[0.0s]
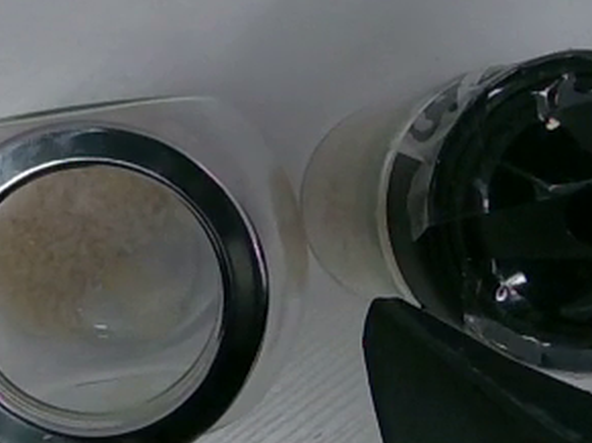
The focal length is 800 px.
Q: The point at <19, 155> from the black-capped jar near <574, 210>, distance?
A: approx. 4.0 in
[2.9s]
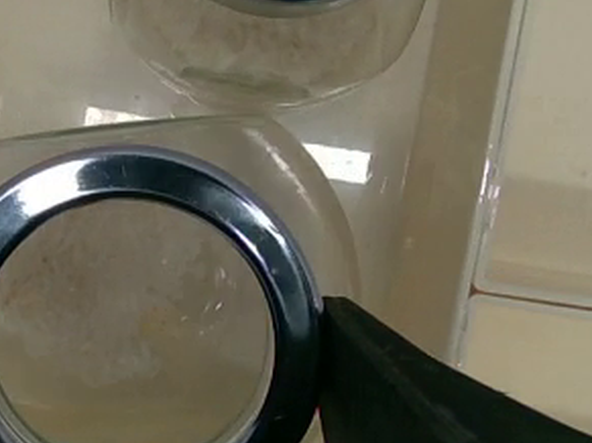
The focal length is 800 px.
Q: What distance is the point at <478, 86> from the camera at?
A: approx. 8.8 in
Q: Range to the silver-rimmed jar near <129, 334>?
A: approx. 5.4 in
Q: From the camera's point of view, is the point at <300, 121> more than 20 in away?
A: no
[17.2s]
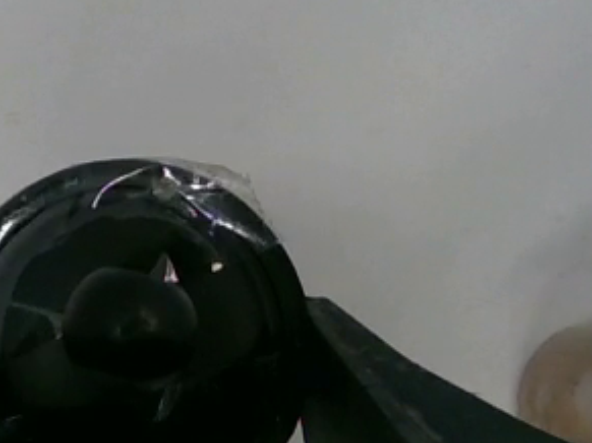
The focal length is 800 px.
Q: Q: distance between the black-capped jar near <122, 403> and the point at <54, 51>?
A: approx. 7.9 in
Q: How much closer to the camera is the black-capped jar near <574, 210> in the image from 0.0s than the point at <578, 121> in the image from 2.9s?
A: 5.2 in
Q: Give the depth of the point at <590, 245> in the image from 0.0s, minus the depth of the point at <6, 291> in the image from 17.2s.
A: 1.5 in
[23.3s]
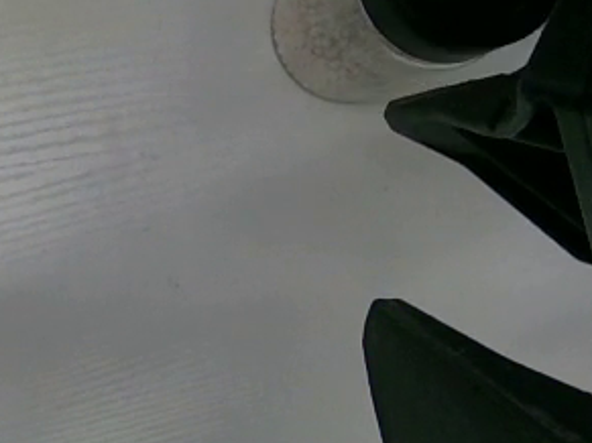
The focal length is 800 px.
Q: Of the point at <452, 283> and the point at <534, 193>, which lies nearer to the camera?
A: the point at <534, 193>
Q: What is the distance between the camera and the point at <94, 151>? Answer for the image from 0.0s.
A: approx. 5.7 in
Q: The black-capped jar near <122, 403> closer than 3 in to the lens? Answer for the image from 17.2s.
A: no
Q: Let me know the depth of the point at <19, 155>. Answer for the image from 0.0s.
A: approx. 5.5 in
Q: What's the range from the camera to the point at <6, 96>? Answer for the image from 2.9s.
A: approx. 10.2 in
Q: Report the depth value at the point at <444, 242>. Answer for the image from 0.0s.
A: approx. 6.1 in
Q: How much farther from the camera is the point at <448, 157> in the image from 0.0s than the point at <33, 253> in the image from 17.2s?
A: 1.5 in
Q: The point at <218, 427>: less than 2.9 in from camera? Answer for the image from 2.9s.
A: no
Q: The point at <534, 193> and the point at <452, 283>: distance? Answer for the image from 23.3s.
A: approx. 5.2 in
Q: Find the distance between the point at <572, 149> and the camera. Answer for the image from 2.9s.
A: approx. 11.2 in
